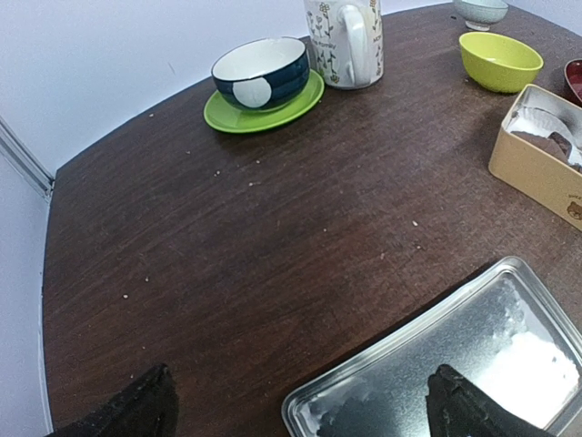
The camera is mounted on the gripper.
farther of the surface at <64, 48> and the surface at <360, 371>:
The surface at <64, 48>.
lens-to-surface at <341, 174> distance:
27.1 cm.
distance camera to the surface at <373, 208>:
24.3 cm.
distance from camera to the surface at <234, 196>:
28.1 cm.
the surface at <234, 24> range from camera:
43.6 cm.
the surface at <175, 25> distance from viewpoint:
39.4 cm.
the surface at <373, 208> / the surface at <175, 25> distance:
43.2 cm.
